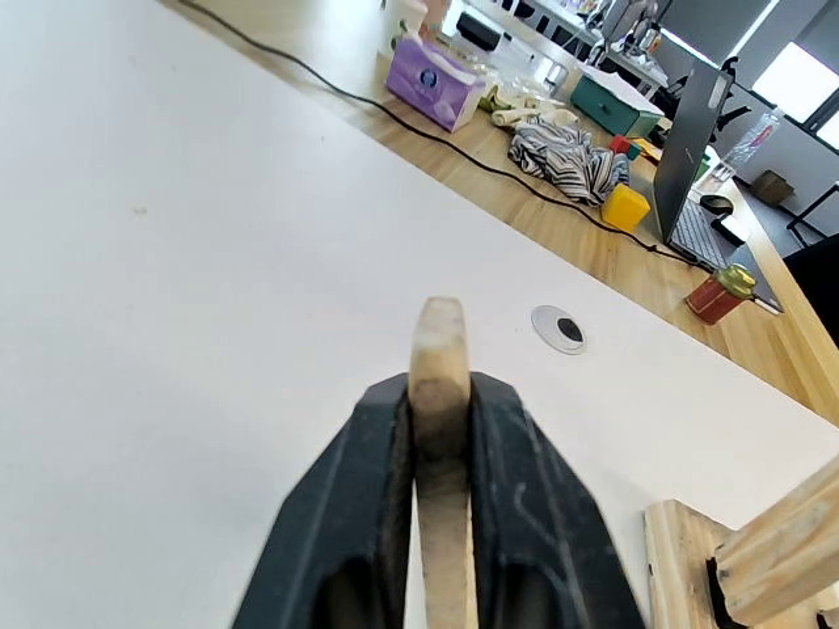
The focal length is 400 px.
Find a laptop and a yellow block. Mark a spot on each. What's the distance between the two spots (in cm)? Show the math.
Laptop: pixel (709, 92), depth ≈ 64.4 cm
Yellow block: pixel (624, 209), depth ≈ 63.1 cm
Offset across the image ≈ 24.5 cm
Depth offset = 64.4 - 63.1 = 1.3 cm
Distance = √(offset across the image² + depth offset²) = √(24.5² + 1.3²) = 24.5 cm
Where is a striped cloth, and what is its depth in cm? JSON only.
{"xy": [555, 153], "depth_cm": 66.0}
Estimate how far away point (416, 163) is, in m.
0.52
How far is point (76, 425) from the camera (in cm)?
18.2
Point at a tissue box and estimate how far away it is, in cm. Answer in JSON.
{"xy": [424, 77], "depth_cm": 58.9}
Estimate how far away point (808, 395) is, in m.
0.55
